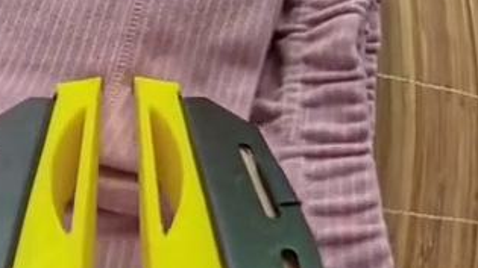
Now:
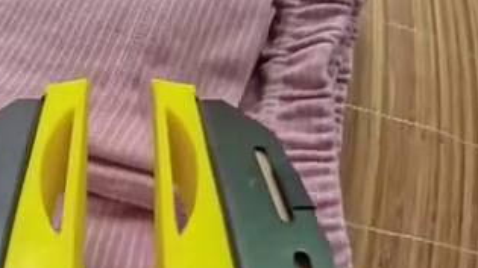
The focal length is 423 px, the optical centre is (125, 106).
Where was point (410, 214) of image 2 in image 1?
[452, 193]
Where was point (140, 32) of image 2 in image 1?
[135, 17]
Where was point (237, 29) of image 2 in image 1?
[247, 5]
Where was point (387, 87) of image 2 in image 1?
[419, 51]
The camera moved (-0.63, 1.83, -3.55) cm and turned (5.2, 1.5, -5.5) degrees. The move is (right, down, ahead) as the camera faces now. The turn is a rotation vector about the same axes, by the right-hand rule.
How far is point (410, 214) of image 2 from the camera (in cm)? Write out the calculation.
Match in image 1: (452, 193)
Lens distortion: too large to triangulate
Depth ≈ 24.6 cm
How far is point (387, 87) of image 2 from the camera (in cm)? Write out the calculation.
Match in image 1: (419, 51)
Lens distortion: too large to triangulate
Depth ≈ 28.2 cm
